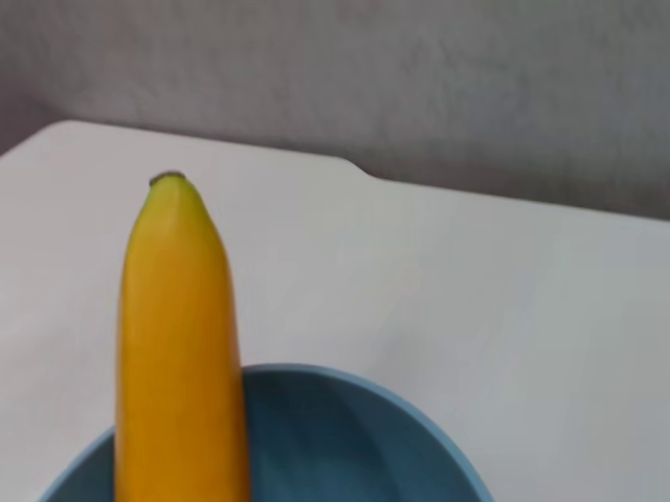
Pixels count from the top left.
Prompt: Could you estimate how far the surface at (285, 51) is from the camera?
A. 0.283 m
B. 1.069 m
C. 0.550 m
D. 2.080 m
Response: C

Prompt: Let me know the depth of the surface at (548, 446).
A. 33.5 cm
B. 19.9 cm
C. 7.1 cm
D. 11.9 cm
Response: A

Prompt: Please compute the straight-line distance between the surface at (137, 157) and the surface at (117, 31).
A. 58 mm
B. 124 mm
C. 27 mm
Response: B

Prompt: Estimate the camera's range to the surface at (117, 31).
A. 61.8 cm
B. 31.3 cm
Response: A

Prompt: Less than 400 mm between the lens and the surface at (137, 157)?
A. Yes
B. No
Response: B

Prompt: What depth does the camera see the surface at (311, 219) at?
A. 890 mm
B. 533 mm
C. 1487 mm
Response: B

